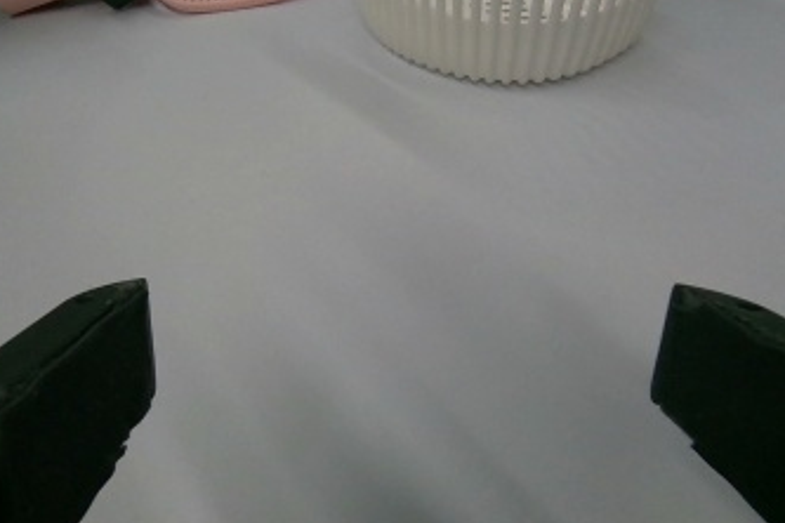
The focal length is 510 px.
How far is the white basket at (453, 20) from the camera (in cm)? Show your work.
Actual size: about 12.2 cm
Edge pixels: (371, 29), (640, 29)
Size in the image = 640 - 371 = 269 px
Depth = focal length * actual size / size in the image = 510 * 12.2 / 269 = 23.1 cm
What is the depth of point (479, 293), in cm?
16.6
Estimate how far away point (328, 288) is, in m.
0.175
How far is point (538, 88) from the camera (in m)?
0.226
